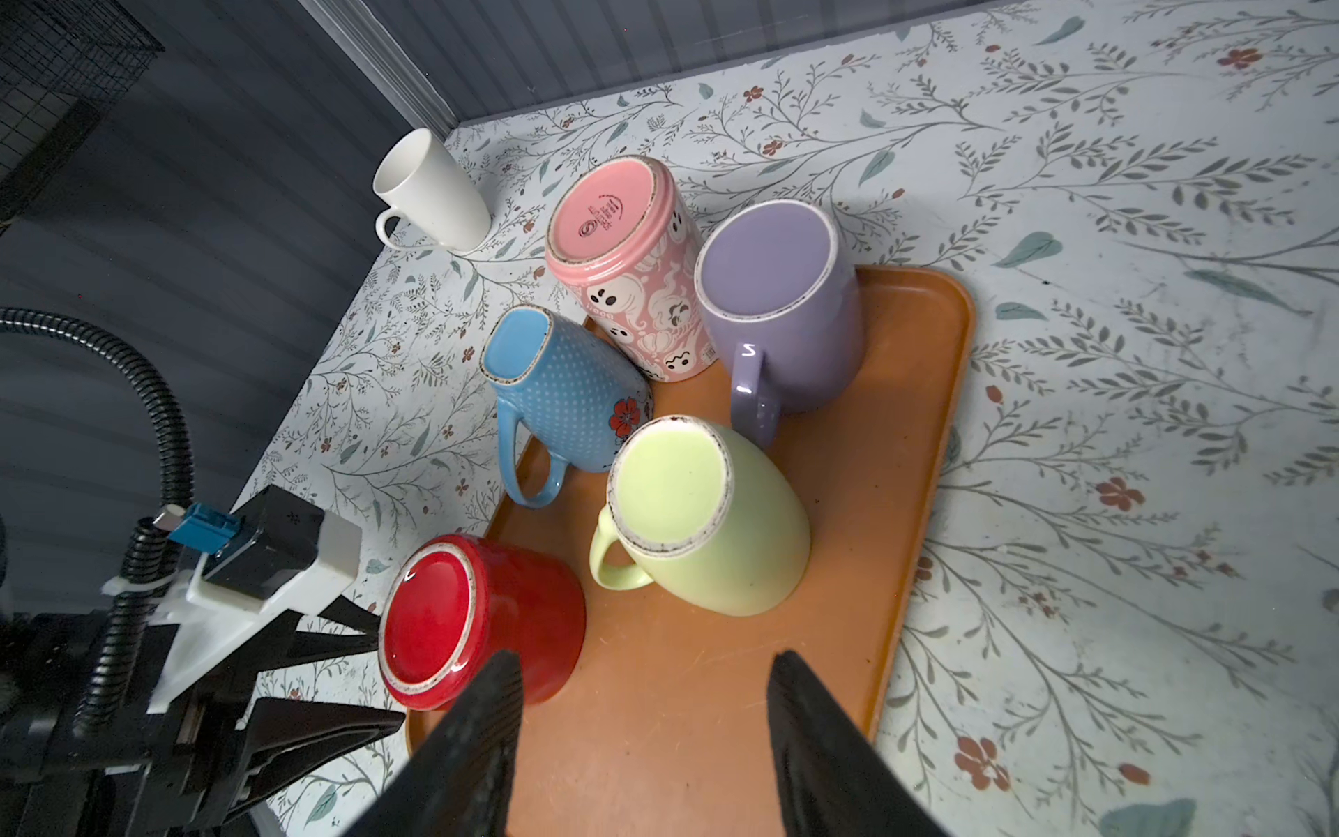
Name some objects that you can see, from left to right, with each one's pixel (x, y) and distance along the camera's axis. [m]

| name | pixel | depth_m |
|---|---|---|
| white mug | [421, 183] | 0.466 |
| red mug | [459, 600] | 0.245 |
| blue mug | [579, 395] | 0.282 |
| pink mug | [623, 239] | 0.245 |
| orange tray | [659, 727] | 0.256 |
| light green mug | [694, 509] | 0.187 |
| purple mug | [777, 291] | 0.229 |

